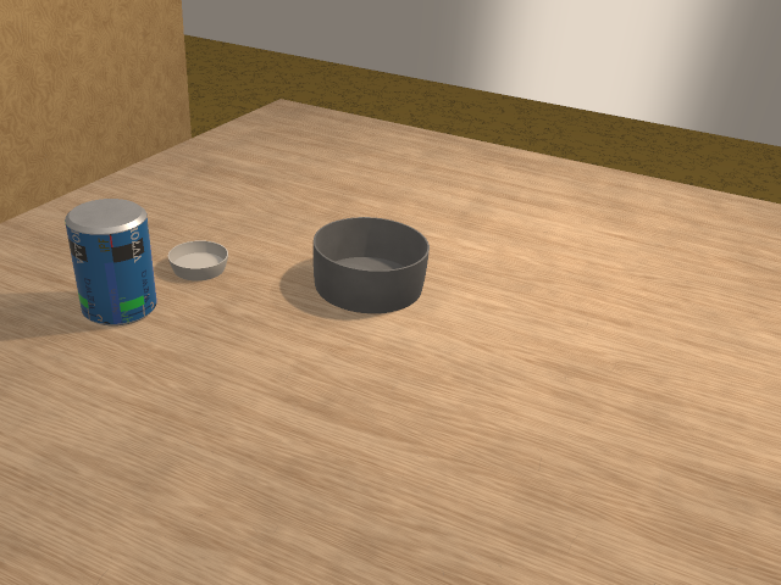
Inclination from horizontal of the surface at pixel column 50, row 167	90°
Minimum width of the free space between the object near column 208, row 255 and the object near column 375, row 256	10.0 centimetres
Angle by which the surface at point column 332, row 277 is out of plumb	1°
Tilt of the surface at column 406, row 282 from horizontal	89°
